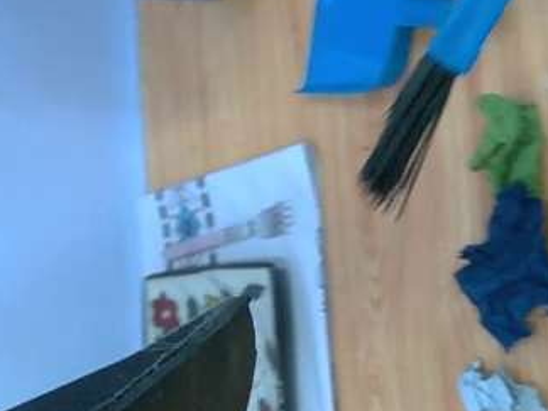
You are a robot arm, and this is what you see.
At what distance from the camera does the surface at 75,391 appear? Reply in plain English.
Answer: The image puts the surface at 75,391 at a depth of 4.1 inches.
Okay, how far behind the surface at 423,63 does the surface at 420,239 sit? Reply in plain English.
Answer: The depth gap between the surface at 423,63 and the farther surface at 420,239 is 13.9 inches.
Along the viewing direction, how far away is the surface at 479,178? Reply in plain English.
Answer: Along the camera's viewing axis, the surface at 479,178 is 17.7 inches out.
